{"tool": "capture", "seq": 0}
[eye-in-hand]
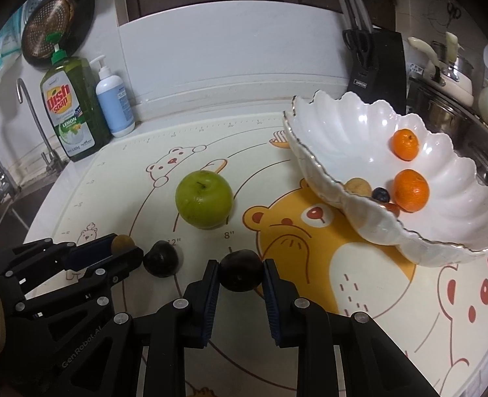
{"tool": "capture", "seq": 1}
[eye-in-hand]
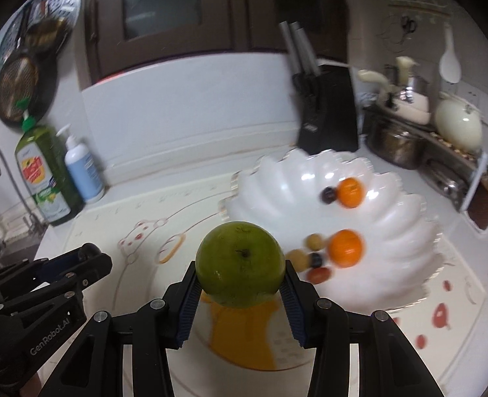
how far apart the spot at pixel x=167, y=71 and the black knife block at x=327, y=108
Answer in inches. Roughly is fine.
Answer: Just about 14 in.
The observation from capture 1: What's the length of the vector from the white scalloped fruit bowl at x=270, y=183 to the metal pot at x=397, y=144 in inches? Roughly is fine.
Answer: ~16 in
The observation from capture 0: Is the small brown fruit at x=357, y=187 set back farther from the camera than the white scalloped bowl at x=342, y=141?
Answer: no
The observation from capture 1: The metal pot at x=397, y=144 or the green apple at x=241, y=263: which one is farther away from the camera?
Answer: The metal pot, I'd say.
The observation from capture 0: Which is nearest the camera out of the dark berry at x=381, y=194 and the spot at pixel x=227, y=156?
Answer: It's the dark berry at x=381, y=194.
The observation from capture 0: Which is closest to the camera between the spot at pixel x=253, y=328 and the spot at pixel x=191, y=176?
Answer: The closer one is the spot at pixel x=253, y=328.
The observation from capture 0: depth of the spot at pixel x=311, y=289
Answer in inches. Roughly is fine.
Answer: About 5 in from the camera.
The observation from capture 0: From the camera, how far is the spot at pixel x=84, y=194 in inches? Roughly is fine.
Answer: It's 9 in away.
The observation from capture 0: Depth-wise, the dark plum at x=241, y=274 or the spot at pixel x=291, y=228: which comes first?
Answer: The dark plum at x=241, y=274 is closer.
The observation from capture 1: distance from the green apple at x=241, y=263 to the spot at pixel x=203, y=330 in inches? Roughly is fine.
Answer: Close to 5 in.
